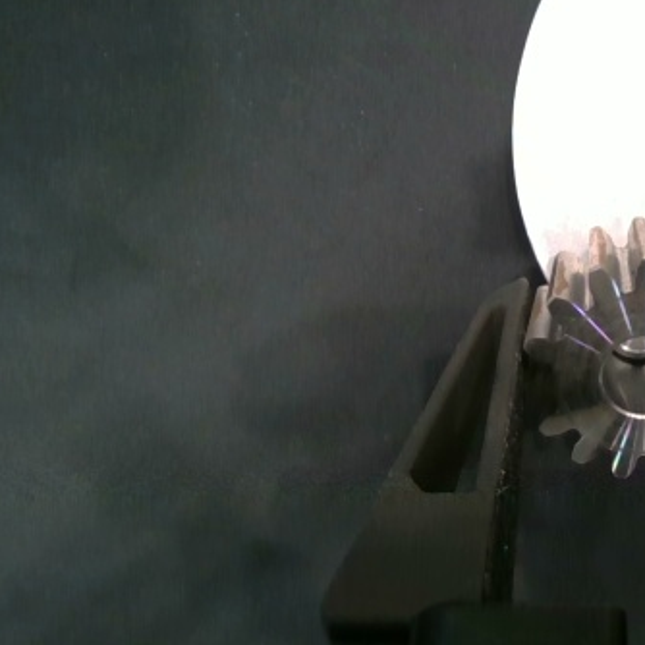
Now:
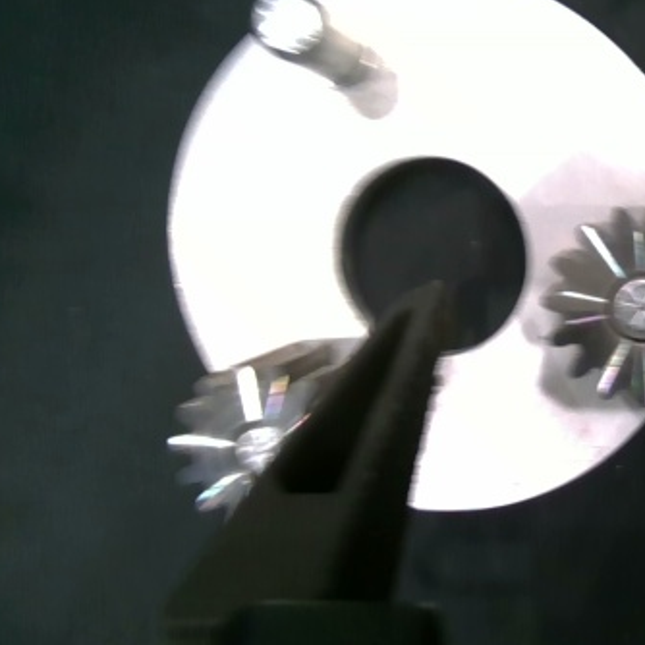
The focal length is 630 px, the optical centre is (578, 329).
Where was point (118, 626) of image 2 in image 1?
[291, 476]
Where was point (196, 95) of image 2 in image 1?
out of view
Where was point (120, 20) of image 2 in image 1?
out of view
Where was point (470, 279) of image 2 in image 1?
out of view
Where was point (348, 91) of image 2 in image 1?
out of view
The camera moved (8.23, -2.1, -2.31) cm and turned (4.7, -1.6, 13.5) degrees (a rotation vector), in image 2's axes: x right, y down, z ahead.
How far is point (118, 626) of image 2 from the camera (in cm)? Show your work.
Match in image 1: (291, 476)
Lens distortion: small
Without the rotation = (291, 476) rotated by (-4.7, 1.6, -13.5) degrees = (353, 592)
Parallax in x = 353 − 118 = 235 px
Pixels from centre = 353 − 578 = -225 px
Depth = (focal length × move right − pixels from centre × move ahead) ÷ parallax = (630 × 8.23 − (-225) × (-2.31)) ÷ 235 = (5184.9 − 519.75) ÷ 235 = 4665.15 ÷ 235 = 19.9 cm
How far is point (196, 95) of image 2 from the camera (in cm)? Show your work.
Match in image 1: out of view, so can't triangulate
Depth ≈ 16.6 cm
